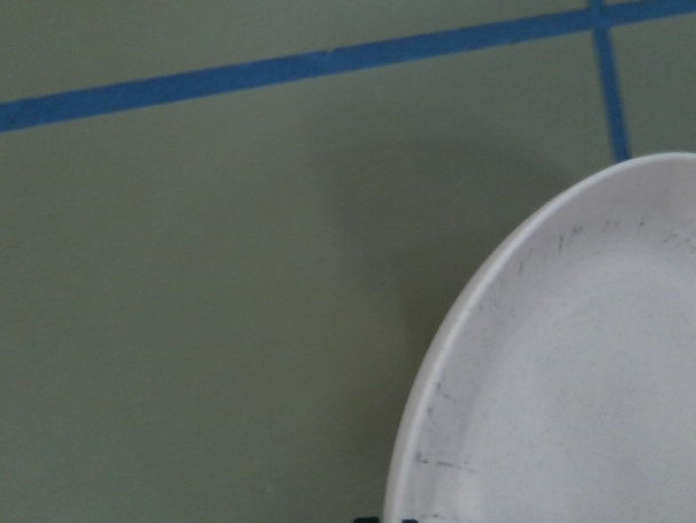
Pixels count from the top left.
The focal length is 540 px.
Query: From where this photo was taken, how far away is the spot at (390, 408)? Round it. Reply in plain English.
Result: About 23 cm from the camera.
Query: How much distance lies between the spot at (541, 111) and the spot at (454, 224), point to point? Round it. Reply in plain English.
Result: Just about 7 cm.
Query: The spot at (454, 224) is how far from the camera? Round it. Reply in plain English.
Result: The spot at (454, 224) sits about 24 cm away.
